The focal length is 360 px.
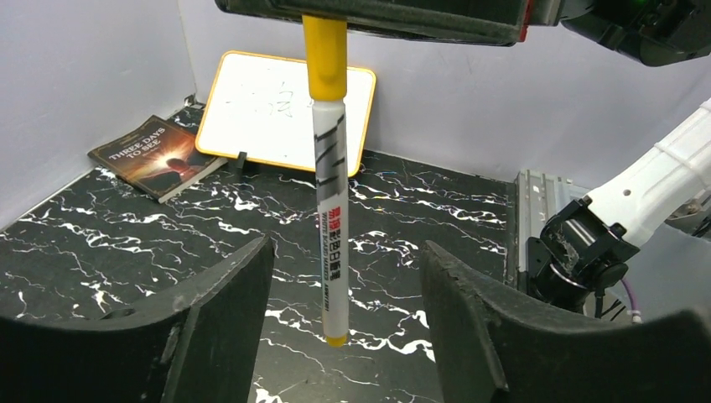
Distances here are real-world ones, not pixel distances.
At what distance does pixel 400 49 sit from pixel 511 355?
642 millimetres

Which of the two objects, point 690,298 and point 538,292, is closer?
point 538,292

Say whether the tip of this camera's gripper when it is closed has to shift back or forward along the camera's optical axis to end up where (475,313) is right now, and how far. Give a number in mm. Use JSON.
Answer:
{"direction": "back", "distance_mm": 66}

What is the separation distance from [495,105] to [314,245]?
40.2cm

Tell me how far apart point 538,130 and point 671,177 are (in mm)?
306

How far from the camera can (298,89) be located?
66.3 cm

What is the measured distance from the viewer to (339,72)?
96 mm

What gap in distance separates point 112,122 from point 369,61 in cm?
49.6

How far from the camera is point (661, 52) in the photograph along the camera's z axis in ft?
0.656

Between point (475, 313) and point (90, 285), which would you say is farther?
point (90, 285)

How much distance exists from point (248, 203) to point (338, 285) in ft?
1.603

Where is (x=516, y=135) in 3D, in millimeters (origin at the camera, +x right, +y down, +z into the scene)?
(307, -127, 660)

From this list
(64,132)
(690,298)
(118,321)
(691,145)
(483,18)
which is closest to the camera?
(118,321)

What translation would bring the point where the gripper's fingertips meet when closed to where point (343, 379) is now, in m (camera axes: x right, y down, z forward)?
(-0.004, 0.172, 0.244)

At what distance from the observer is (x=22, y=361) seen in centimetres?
4.1

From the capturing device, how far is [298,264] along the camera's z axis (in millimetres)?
506

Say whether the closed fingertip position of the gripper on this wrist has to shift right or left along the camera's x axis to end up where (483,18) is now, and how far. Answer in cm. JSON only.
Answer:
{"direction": "right", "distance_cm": 4.1}

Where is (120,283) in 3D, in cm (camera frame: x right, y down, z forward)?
(-29.6, 10.2, 46.5)

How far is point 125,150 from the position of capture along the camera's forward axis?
659mm

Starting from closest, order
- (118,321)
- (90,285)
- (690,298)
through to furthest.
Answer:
(118,321), (90,285), (690,298)

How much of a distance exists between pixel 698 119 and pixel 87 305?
699mm

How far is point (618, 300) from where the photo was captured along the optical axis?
492 millimetres

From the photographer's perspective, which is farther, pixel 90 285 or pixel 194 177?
pixel 194 177

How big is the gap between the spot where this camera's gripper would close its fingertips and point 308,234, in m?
0.405

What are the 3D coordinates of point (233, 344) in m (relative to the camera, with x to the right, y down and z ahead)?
(-0.033, 0.040, 0.103)

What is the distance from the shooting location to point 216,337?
3.55 inches

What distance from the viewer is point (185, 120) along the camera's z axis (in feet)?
2.530
